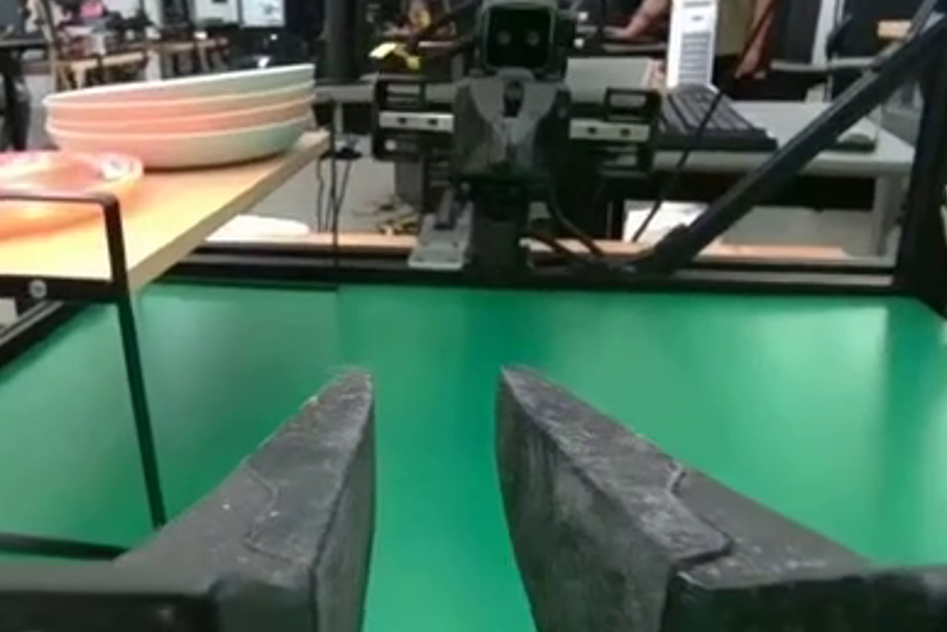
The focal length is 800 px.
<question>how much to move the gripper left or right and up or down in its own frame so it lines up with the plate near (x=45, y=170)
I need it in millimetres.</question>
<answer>left 201; down 47</answer>
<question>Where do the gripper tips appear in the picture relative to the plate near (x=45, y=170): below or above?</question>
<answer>below</answer>
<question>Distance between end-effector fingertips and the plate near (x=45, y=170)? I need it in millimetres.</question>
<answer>421</answer>
